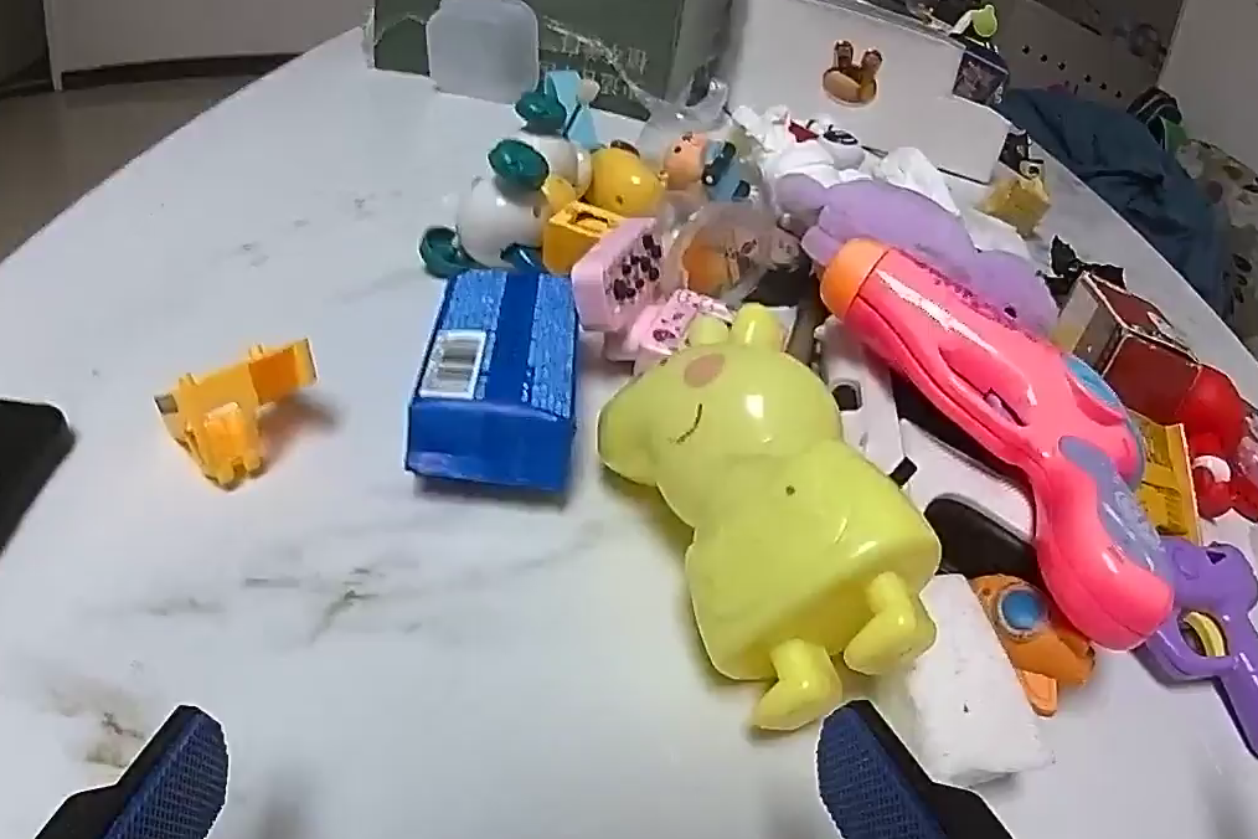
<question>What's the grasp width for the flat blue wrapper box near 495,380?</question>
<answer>41 millimeters</answer>
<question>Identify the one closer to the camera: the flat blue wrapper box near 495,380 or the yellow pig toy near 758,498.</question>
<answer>the yellow pig toy</answer>
